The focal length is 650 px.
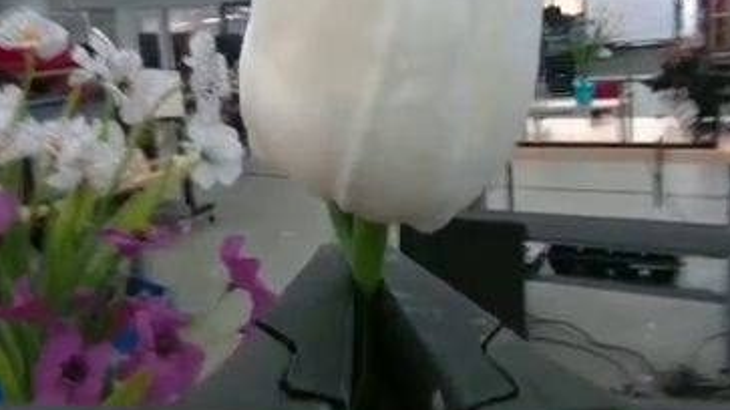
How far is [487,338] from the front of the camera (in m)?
0.075

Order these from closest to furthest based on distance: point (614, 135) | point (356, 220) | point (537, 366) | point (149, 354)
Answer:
point (537, 366)
point (356, 220)
point (149, 354)
point (614, 135)

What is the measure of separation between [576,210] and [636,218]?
235mm

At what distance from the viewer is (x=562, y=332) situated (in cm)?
305.8

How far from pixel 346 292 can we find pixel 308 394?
27 millimetres

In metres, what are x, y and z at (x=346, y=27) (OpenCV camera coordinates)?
(-0.002, -0.022, 0.079)

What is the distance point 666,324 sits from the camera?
117.15 inches

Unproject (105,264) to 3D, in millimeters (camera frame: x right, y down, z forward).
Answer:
(-109, 25, 264)

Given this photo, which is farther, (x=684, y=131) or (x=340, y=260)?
(x=684, y=131)

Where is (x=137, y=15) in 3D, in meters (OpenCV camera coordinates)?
(-1.689, -1.407, 4.586)

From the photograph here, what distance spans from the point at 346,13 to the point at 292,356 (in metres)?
0.041

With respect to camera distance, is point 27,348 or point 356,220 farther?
point 27,348

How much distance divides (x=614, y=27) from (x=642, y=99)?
1.878ft

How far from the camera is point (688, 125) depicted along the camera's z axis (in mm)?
2745

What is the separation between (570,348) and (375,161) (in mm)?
3025

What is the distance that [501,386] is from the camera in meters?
0.064

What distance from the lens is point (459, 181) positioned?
87 mm

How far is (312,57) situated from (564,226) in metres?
2.916

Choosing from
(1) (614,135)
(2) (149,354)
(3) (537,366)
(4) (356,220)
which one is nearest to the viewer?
(3) (537,366)

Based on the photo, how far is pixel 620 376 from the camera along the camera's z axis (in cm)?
269.5

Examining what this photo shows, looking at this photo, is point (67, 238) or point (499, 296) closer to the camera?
point (67, 238)

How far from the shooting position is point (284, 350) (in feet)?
0.227

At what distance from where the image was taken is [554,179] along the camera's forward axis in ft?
9.629
